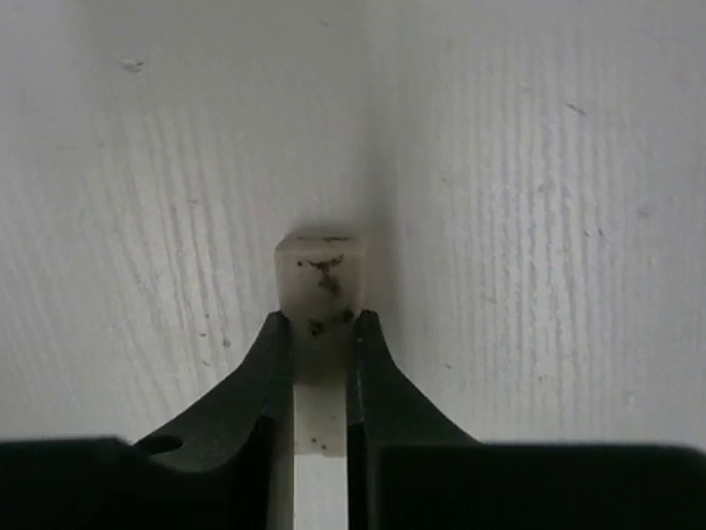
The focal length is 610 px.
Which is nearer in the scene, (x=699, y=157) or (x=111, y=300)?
(x=699, y=157)

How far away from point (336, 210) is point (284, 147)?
19 mm

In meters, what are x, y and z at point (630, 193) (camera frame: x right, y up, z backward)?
(0.063, 0.016, -0.136)

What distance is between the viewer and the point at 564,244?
0.462 ft

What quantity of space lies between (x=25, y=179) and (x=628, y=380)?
15.7 cm

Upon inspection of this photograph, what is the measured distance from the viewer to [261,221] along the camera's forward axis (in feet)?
0.47

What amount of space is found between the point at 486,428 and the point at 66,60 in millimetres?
136

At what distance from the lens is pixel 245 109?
0.14 metres

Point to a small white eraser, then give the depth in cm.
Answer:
(322, 270), 13.8 cm

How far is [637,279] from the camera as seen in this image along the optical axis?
5.64 inches

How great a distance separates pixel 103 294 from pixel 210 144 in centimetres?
4.9

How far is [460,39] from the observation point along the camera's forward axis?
0.417 feet

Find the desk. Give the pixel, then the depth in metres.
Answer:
(594, 107), 0.130 metres

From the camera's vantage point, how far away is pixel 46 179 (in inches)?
5.67

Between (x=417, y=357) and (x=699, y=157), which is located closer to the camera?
(x=699, y=157)

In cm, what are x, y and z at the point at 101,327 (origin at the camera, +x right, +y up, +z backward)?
(-6.5, -1.6, -15.7)

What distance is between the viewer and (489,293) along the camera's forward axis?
0.15 m

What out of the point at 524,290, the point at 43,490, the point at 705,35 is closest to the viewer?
the point at 43,490

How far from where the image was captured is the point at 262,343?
12.2cm
